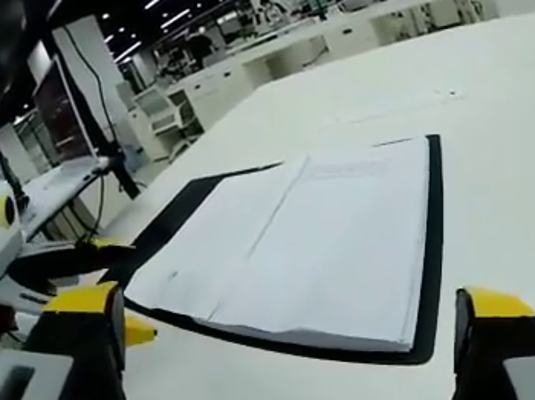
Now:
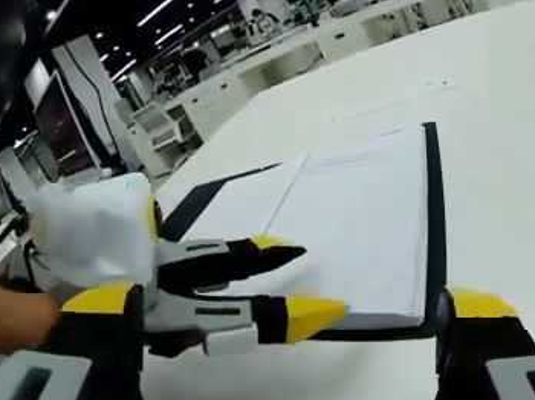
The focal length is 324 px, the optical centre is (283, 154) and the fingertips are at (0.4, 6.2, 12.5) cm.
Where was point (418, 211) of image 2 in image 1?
[416, 227]
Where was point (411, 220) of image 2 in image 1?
[409, 236]
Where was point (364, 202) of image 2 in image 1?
[363, 214]
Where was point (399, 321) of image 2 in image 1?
[388, 346]
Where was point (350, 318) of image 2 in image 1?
[340, 338]
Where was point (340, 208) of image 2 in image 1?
[337, 218]
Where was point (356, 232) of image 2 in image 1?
[353, 246]
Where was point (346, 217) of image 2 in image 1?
[343, 228]
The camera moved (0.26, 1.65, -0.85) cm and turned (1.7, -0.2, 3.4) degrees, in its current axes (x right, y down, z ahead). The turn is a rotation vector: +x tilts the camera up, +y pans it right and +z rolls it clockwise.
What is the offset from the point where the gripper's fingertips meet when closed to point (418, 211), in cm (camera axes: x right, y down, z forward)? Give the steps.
In image 1: (416, 227)
Lens distortion: too large to triangulate
Estimated depth ≈ 27.7 cm
Right of the camera ≈ 12.4 cm
Down from the camera ≈ 5.3 cm
Offset = (right, down, depth) - fingertips = (12.4, 5.3, 27.7) - (0.4, 6.2, 12.5) = (12.0, -0.9, 15.2) cm
Would the fingertips close on that exact spot? no
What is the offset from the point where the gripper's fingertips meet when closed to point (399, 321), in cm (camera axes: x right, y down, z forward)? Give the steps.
In image 1: (388, 346)
Lens distortion: too large to triangulate
Estimated depth ≈ 19.3 cm
Right of the camera ≈ 8.1 cm
Down from the camera ≈ 11.7 cm
Offset = (right, down, depth) - fingertips = (8.1, 11.7, 19.3) - (0.4, 6.2, 12.5) = (7.7, 5.5, 6.8) cm
Would the fingertips close on that exact spot? no
